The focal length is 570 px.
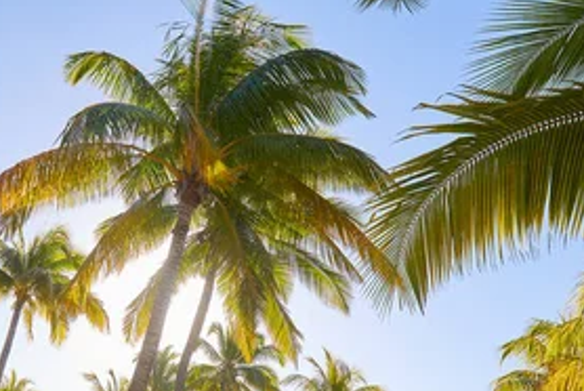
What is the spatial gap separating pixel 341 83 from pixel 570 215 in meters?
7.56

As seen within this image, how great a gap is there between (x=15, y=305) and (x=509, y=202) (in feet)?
53.3

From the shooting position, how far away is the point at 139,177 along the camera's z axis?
11996 millimetres

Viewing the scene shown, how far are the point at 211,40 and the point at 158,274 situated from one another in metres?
5.10

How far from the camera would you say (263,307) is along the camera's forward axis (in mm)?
12177

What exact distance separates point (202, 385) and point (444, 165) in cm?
2411

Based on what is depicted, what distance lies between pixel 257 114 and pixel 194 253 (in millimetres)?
4271

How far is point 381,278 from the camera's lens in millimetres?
5104

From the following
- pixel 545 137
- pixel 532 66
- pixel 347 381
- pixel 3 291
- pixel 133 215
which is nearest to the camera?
pixel 545 137

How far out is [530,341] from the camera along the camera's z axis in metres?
14.3

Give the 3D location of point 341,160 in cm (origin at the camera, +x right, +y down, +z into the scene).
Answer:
(79, -54, 1022)

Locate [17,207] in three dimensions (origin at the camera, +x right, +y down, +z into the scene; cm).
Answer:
(-470, 20, 938)

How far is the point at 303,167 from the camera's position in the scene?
10.5m

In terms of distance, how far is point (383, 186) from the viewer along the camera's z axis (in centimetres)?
397

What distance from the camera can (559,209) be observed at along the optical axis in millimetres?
3677

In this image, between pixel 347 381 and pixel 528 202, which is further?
pixel 347 381

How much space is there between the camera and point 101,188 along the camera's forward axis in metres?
11.1

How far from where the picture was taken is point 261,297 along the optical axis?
11739 mm

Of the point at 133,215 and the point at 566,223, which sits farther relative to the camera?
the point at 133,215

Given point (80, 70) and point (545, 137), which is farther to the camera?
point (80, 70)

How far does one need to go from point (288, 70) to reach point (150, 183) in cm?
389

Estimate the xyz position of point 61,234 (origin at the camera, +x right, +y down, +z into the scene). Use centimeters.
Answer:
(-752, 127, 1790)

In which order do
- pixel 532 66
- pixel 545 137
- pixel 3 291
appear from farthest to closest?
pixel 3 291 → pixel 532 66 → pixel 545 137
